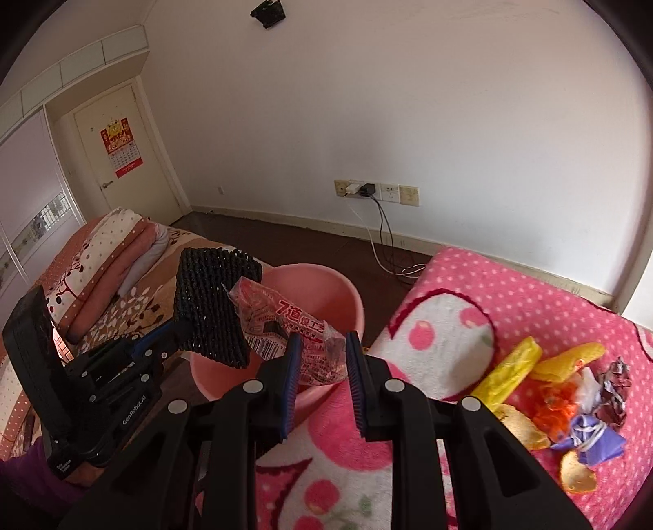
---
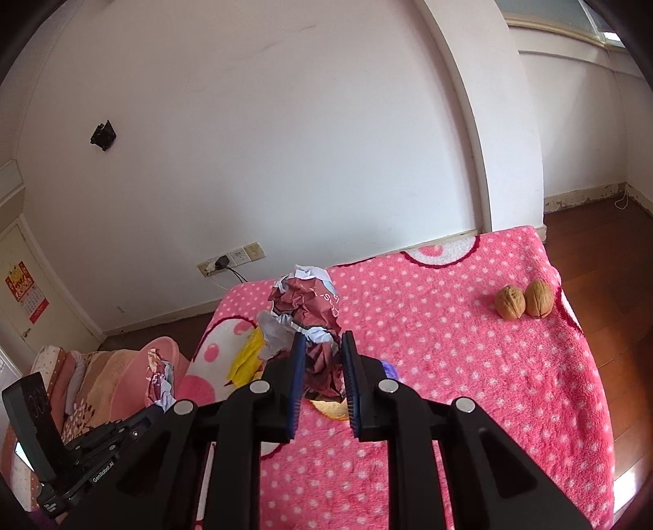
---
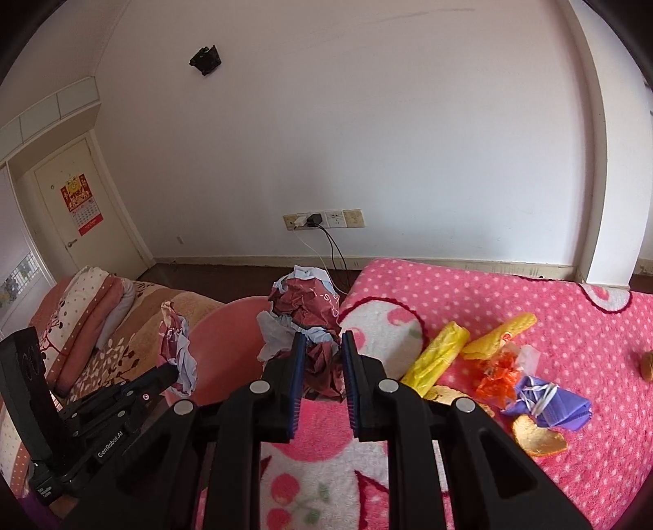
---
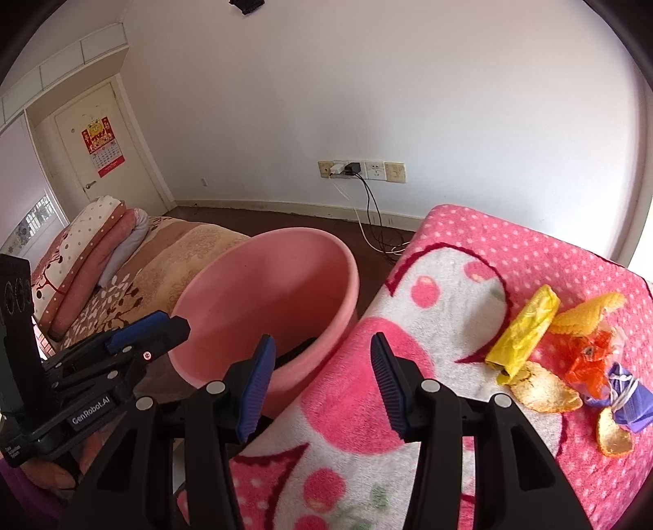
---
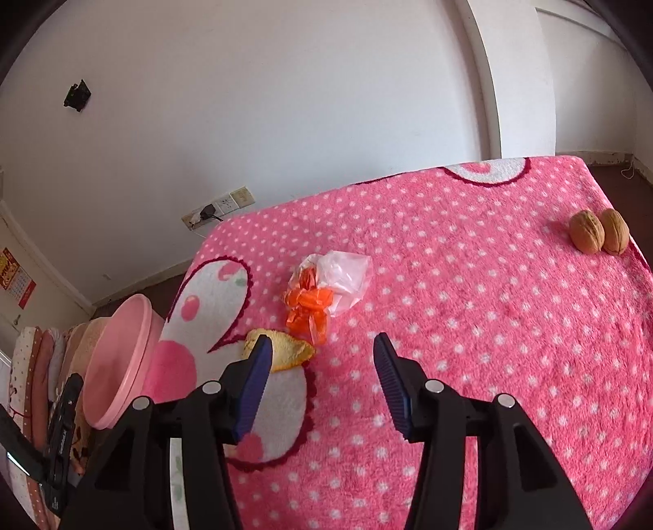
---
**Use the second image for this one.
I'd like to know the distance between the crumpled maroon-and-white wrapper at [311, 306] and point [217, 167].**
99.1 cm

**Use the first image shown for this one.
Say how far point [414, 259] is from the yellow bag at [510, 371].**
95.7 cm

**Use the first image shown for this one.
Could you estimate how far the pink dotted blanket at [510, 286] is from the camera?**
24.6 cm

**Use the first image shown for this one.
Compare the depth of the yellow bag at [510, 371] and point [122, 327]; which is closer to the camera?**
The yellow bag at [510, 371]

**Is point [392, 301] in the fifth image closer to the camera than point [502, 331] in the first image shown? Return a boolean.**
True

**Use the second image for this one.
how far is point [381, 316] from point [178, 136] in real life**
106.2 cm

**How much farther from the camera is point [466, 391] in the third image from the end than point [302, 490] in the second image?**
3.8 cm

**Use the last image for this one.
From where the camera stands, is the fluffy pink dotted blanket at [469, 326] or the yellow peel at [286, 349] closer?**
The fluffy pink dotted blanket

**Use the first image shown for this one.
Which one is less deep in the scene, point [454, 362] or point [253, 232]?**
Point [454, 362]

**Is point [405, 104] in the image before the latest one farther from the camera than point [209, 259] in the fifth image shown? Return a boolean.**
True

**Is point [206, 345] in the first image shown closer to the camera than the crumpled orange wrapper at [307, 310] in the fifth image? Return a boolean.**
False

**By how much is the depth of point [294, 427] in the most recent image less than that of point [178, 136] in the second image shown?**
65.9 cm

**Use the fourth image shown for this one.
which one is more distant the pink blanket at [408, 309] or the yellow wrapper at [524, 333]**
The pink blanket

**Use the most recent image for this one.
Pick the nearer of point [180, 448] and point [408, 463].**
Point [408, 463]

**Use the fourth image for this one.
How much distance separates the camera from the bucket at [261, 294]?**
36.3 cm

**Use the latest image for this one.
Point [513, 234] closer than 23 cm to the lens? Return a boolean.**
True

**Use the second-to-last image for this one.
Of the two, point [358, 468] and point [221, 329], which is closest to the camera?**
Point [358, 468]

